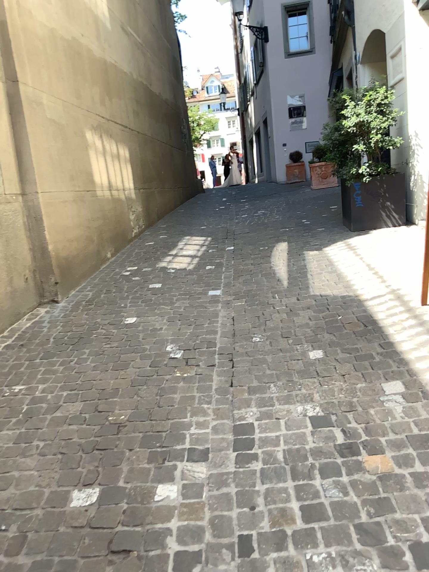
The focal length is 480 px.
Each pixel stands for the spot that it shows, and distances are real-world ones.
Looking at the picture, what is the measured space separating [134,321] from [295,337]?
1.27m

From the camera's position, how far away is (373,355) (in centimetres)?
270

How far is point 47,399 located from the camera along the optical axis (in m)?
2.64

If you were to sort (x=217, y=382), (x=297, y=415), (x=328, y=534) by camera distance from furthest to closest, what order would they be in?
1. (x=217, y=382)
2. (x=297, y=415)
3. (x=328, y=534)

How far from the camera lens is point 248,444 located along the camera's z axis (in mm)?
2127

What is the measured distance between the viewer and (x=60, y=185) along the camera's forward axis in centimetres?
446

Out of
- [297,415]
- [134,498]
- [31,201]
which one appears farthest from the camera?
[31,201]

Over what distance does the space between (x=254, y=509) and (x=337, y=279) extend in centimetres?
253

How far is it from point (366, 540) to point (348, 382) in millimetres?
985

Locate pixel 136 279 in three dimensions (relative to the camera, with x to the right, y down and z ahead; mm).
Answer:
(-784, -50, 4727)

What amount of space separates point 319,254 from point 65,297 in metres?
2.48

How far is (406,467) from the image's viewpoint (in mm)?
1855

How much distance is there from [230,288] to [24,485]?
8.27 ft

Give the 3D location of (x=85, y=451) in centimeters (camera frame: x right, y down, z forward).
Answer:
(-60, 76, 218)

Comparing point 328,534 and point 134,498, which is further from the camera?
point 134,498

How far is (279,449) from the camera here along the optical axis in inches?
81.3

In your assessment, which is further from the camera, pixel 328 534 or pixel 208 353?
pixel 208 353

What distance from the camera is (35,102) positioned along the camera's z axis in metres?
4.16

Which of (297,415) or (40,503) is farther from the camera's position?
(297,415)

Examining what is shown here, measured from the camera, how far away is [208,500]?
1.84 metres

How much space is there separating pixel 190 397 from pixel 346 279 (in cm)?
195

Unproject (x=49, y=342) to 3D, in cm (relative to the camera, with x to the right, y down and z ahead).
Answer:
(-119, 41, 342)

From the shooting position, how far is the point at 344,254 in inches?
180
